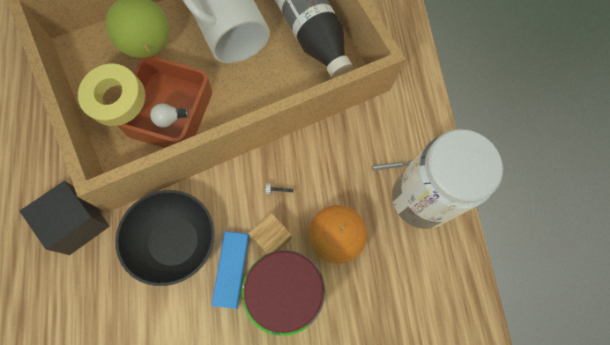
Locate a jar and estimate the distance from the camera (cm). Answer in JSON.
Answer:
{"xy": [448, 179], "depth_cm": 38.6}

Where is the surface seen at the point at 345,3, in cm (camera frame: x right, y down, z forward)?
(5.3, -21.8, 54.7)

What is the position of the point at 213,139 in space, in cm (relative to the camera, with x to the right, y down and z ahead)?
(-9.6, -3.5, 45.0)

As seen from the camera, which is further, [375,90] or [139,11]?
[375,90]

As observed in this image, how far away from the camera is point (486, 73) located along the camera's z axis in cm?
140.6

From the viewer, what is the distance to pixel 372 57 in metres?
0.54

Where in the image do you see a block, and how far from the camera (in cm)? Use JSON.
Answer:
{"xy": [230, 270], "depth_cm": 46.9}

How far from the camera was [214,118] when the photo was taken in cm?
53.5

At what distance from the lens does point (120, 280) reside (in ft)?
1.56

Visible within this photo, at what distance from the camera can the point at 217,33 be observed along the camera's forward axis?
496 mm

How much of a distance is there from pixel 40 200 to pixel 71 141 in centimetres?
6.9

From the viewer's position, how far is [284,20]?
22.98 inches

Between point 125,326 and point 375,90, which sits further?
point 375,90

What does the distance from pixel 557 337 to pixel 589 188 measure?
1.529ft

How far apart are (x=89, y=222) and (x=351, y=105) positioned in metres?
0.33

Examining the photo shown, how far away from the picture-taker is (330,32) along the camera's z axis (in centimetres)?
51.9

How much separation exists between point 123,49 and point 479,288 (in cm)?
49.0

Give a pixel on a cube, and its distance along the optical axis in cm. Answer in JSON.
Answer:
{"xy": [270, 234], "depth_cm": 46.4}

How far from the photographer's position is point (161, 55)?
1.830 ft

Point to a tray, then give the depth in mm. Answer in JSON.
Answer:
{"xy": [171, 91], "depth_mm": 540}
